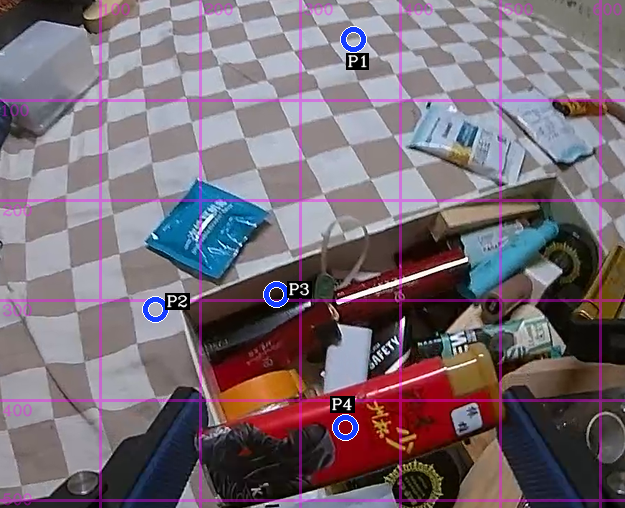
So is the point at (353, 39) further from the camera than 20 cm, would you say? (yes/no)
Yes
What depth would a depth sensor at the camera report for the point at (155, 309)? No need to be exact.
28 cm
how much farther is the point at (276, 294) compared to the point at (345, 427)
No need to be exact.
16 cm
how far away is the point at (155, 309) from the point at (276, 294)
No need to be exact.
9 cm
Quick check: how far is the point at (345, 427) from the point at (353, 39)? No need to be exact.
44 cm
